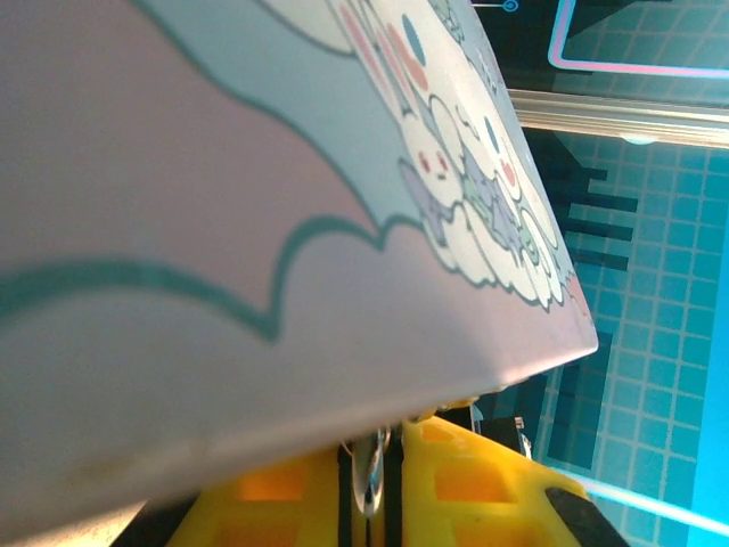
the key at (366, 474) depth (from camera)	0.066 metres
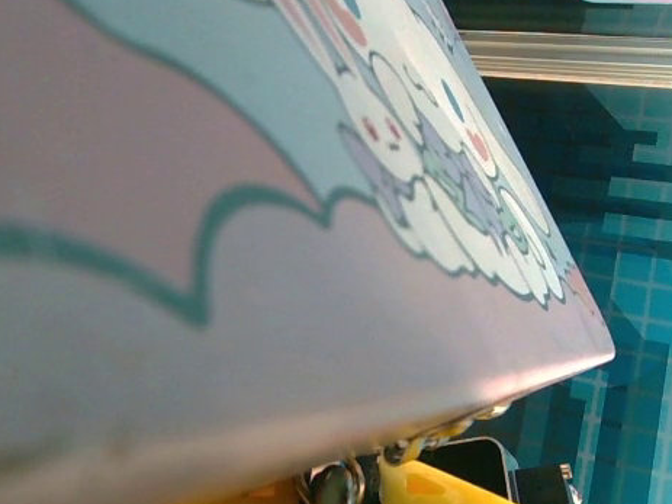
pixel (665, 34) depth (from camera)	0.626 metres
